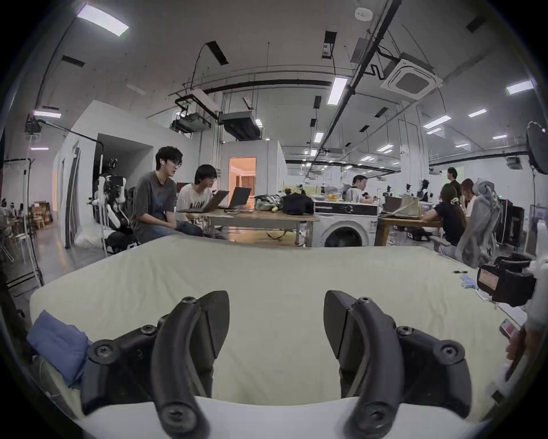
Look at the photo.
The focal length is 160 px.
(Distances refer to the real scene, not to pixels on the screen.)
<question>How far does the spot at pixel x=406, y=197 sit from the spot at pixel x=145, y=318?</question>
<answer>Measured in 3D, the distance from the spot at pixel x=145, y=318 to the spot at pixel x=406, y=197 is 1.96 m.</answer>
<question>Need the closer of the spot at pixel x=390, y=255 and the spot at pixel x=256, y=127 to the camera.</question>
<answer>Between the spot at pixel x=256, y=127 and the spot at pixel x=390, y=255, the nearer to the camera turns out to be the spot at pixel x=390, y=255.</answer>
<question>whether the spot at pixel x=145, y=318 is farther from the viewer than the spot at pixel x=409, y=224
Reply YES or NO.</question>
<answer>NO</answer>
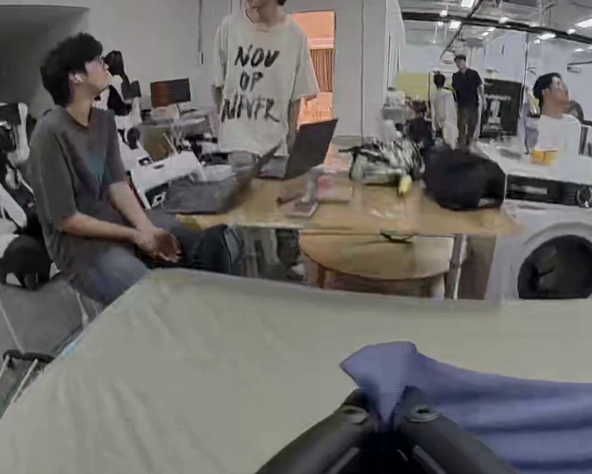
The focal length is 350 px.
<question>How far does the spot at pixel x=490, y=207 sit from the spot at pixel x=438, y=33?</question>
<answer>Measured in 3D, the distance from the spot at pixel x=438, y=33 to the spot at pixel x=490, y=207 is 7.09 m.</answer>
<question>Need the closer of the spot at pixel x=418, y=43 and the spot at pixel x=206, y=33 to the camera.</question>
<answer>Between the spot at pixel x=206, y=33 and the spot at pixel x=418, y=43, the nearer to the camera turns out to be the spot at pixel x=206, y=33.</answer>
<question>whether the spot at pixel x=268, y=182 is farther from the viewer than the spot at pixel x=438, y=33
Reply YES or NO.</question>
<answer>NO</answer>
